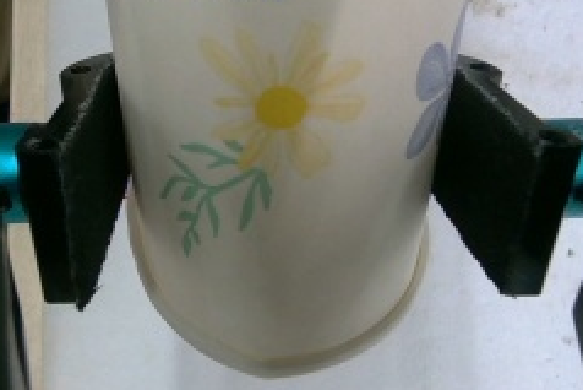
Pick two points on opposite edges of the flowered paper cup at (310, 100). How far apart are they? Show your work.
Physical span ≈ 5.3 cm
Opposite edges: (123, 100), (444, 100)
Span in pixels = 444 - 123 = 321 px
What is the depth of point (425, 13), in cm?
7.5
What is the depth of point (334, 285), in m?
0.093
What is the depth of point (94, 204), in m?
0.087
